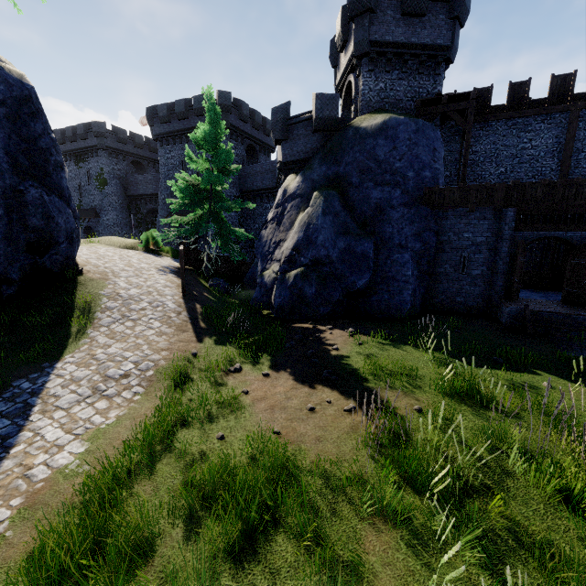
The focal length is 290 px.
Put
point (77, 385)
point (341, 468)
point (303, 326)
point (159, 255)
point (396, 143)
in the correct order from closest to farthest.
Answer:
point (341, 468)
point (77, 385)
point (303, 326)
point (396, 143)
point (159, 255)

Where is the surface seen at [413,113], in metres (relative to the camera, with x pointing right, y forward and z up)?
(7.25, 17.64, 10.78)

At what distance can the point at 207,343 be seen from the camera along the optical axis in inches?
379

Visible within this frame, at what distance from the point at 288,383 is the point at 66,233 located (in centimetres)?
1033

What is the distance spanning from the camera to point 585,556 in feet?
11.7

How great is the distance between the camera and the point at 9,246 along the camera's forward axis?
9.61m

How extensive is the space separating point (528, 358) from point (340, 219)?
886cm

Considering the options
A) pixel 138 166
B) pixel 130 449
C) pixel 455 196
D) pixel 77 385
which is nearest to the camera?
pixel 130 449

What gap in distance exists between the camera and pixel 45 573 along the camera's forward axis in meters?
3.19

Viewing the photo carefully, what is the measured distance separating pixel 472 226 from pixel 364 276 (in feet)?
17.8

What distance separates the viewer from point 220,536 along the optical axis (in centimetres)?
374

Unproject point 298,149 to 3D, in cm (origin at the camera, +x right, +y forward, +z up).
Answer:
(32, 1842, 901)

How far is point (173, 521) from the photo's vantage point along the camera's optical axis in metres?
3.96

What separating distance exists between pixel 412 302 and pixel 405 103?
12.5m

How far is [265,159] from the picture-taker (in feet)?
124

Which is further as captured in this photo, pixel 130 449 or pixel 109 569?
pixel 130 449

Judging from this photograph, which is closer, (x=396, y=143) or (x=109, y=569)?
(x=109, y=569)

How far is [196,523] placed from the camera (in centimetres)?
393

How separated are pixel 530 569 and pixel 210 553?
376 cm

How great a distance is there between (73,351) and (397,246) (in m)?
12.9

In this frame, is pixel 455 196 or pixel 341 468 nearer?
pixel 341 468

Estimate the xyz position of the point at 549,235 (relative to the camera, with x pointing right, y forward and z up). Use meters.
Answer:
(10.58, 12.07, 2.36)

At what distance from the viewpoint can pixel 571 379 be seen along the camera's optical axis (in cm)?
755
